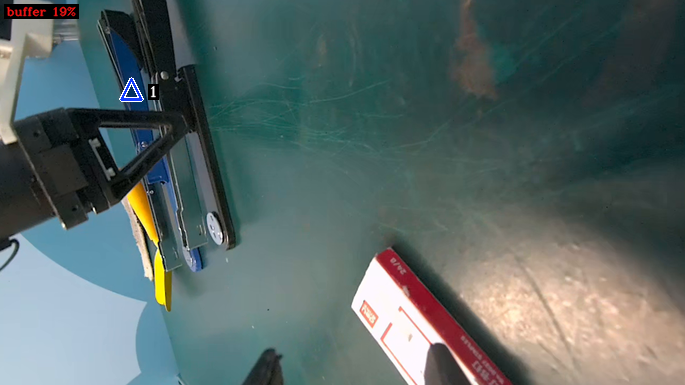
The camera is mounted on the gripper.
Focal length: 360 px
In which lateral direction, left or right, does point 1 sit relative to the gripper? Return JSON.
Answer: {"estimate": "left"}
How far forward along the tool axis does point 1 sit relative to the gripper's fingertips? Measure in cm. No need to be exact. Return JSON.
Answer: {"estimate_cm": 32}
